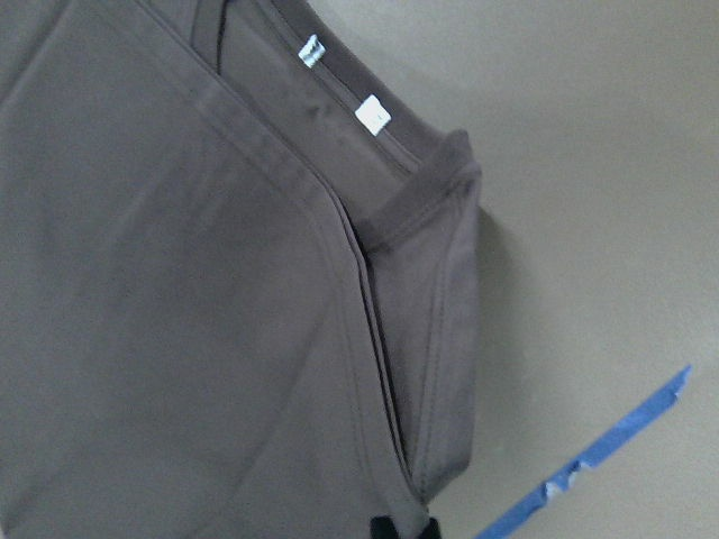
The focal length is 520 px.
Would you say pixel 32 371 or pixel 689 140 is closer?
pixel 689 140

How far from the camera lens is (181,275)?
306 mm

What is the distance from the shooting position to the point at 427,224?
0.271 metres

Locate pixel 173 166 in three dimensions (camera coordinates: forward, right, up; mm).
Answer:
(299, -108, 58)

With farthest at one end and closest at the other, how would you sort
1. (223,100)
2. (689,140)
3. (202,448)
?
1. (202,448)
2. (223,100)
3. (689,140)

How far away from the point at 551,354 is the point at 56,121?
31.3 cm

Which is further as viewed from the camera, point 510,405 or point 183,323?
point 183,323

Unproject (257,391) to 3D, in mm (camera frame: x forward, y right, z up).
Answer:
(304, -60, -72)

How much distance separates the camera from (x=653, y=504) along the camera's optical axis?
0.850 ft

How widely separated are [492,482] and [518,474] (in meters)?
0.014

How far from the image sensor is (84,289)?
319 millimetres

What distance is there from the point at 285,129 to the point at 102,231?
13.0cm

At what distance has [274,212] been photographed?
0.952 feet

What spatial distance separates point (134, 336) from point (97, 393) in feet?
0.150

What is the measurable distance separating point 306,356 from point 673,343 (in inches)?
7.40

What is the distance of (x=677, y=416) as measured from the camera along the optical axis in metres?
0.254

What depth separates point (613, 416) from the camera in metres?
0.260

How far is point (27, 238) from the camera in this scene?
1.066 feet

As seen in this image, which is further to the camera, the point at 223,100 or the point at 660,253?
the point at 223,100

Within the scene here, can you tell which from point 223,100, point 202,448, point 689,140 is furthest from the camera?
point 202,448

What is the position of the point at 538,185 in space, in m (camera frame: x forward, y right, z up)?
(0.259, 0.088, 0.041)

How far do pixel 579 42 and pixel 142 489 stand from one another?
34.9cm

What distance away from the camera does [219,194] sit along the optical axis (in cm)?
29.6
